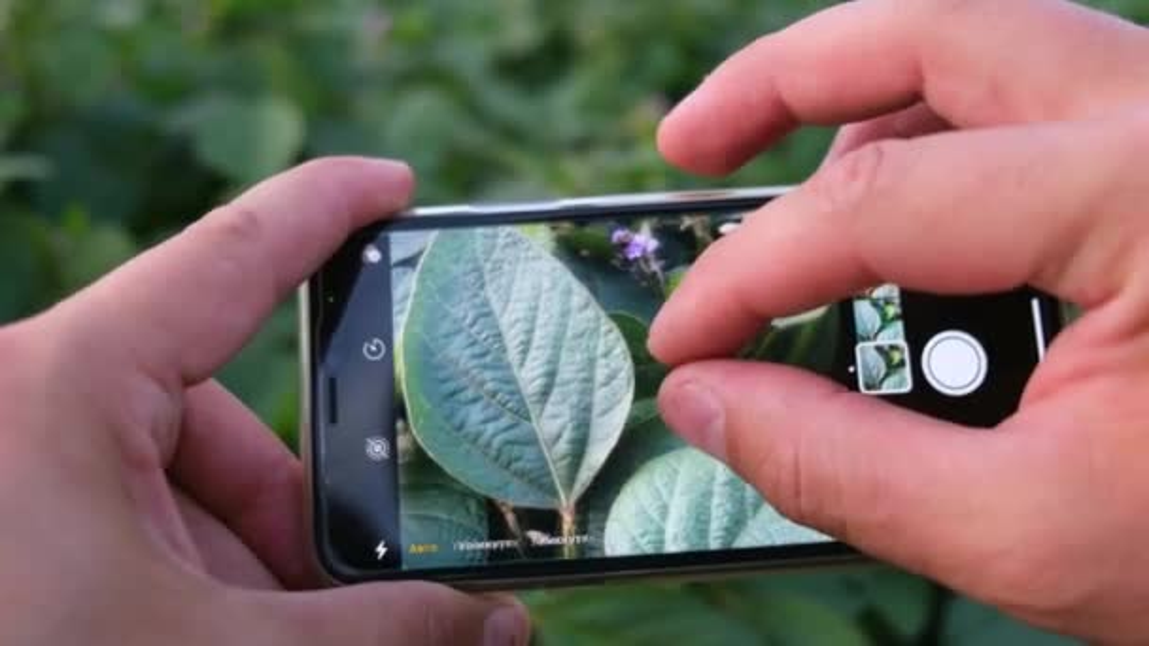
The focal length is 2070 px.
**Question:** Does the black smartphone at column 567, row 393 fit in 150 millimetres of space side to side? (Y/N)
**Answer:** Y

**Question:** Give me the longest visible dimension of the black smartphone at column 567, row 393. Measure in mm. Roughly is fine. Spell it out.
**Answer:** one hundred forty-two millimetres

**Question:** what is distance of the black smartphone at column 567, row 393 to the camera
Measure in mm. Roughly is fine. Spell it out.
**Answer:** four hundred millimetres

